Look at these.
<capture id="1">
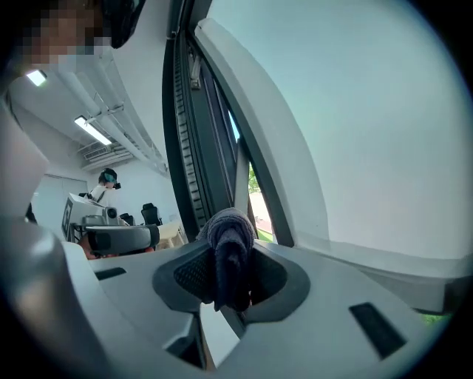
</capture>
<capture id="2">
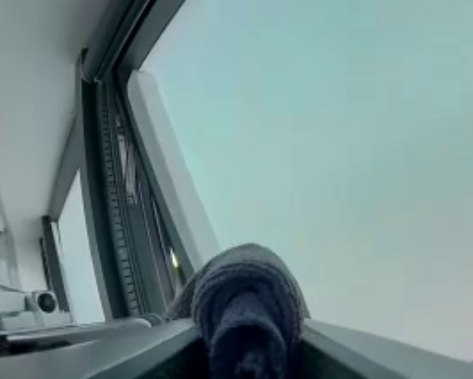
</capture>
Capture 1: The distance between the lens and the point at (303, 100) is 0.125 m.
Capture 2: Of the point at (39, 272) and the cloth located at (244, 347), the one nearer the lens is the cloth located at (244, 347).
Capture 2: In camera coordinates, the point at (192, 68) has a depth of 0.467 m.
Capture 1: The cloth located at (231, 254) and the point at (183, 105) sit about 0.243 m from each other.
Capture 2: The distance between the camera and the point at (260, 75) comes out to 0.370 m.
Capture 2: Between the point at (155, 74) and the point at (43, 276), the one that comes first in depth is the point at (155, 74).
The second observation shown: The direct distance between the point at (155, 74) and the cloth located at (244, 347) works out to 0.590 m.
